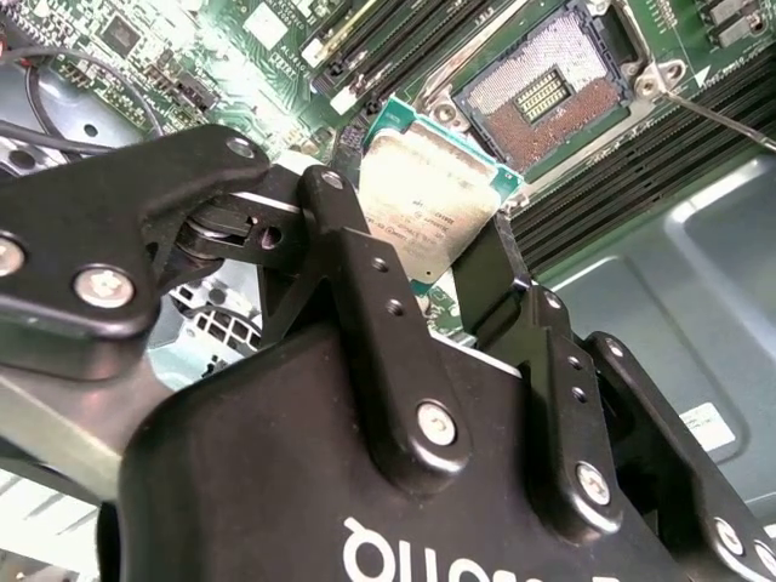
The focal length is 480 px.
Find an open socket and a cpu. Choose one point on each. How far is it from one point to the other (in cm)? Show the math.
Open socket: pixel (546, 89), depth ~ 20.4 cm
Cpu: pixel (427, 195), depth ~ 14.5 cm
Difference across the image ~ 8.0 cm
Depth difference = 20.4 - 14.5 = 5.9 cm
Total distance = sqrt(difference across the image**2 + depth difference**2) = sqrt(8.0**2 + 5.9**2) = 9.9 cm
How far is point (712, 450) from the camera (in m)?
0.17
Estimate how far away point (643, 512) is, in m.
0.10
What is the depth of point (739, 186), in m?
0.23
